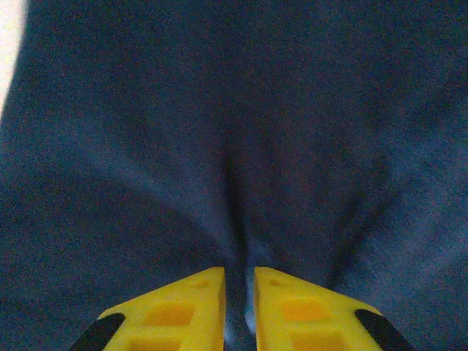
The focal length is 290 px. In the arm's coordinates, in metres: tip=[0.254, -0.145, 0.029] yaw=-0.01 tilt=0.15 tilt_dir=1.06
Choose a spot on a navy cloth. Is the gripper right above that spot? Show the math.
Navy cloth: at (183, 138)
Going straight down, the gripper lands at: (236, 262)
Gap right in the picture: about -0.015 m
Gap up in the picture: about 0.046 m
Picture right, in the arm's axes = (cos(yaw), sin(yaw)) = (cos(-0.01), sin(-0.01)) = (1.000, -0.010)
Picture up, in the arm's axes = (-sin(yaw), cos(yaw)) = (0.010, 1.000)
Move = gap right * picture right + gap up * picture up = -0.015 * (1.000, -0.010) + 0.046 * (0.010, 1.000) = (-0.015, 0.046) m
New position = tip + move = (0.254, -0.145) + (-0.015, 0.046) = (0.239, -0.099) m
Distance to move = sqrt((-0.015)^2 + 0.046^2) = 0.048 m
Lined up (within 0.02 m)? 0.048 >= 0.02, so no
